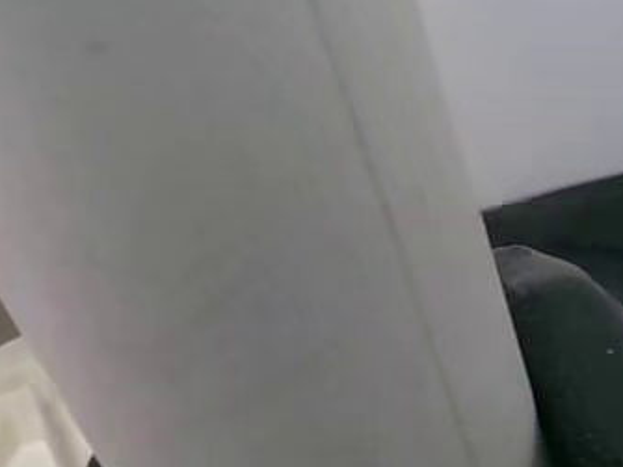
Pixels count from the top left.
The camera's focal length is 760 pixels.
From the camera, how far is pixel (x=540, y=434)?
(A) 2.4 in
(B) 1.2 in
(A) 2.4 in

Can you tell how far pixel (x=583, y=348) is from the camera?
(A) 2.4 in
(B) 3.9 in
(A) 2.4 in

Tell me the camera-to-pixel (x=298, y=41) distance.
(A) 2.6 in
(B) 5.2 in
(A) 2.6 in

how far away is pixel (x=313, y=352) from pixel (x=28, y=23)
1.4 in

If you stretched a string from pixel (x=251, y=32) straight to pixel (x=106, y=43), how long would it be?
0.5 in

